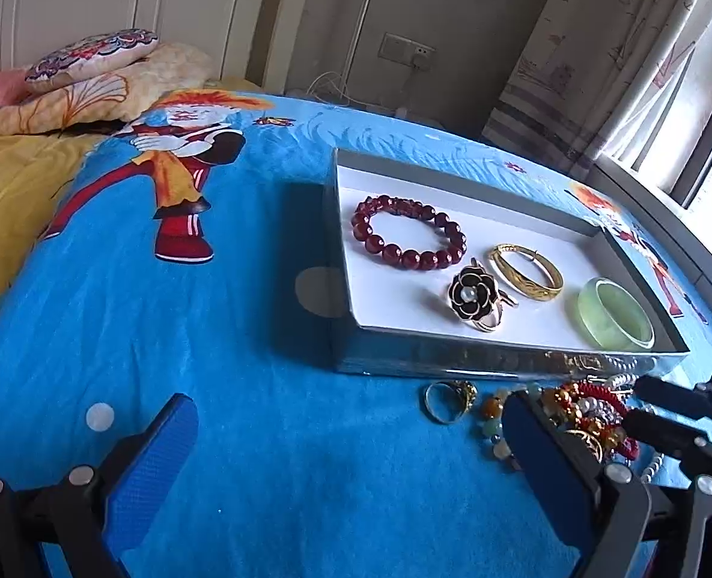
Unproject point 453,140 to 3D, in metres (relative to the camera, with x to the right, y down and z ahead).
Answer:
(0.136, -0.207, 0.473)

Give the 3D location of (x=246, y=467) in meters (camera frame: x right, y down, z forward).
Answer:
(-0.039, 0.064, 0.117)

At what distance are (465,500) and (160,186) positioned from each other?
0.255m

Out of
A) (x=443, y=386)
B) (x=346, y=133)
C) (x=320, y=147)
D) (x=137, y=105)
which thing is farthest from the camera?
(x=137, y=105)

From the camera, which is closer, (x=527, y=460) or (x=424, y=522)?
(x=527, y=460)

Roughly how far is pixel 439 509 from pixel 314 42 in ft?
3.804

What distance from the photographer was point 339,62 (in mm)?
978

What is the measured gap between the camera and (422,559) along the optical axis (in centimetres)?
10.6

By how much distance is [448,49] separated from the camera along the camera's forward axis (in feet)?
3.192

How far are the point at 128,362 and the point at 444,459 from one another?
0.138 metres

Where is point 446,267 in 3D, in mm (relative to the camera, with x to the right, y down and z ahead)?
(57, -13, 230)

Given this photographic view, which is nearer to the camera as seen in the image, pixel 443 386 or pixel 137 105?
pixel 443 386

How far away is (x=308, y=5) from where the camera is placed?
2.757ft

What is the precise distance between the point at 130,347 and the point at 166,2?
114.5 cm

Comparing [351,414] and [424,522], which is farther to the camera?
[351,414]

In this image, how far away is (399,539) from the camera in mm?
111

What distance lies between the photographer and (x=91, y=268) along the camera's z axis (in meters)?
0.157

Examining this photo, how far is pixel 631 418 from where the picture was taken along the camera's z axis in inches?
5.69

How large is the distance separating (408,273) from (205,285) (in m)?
0.115

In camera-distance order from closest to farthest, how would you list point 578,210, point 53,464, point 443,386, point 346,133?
point 53,464
point 443,386
point 346,133
point 578,210

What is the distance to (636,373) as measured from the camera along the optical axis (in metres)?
0.201

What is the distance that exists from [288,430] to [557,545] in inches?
5.14

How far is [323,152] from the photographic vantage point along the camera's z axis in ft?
1.053
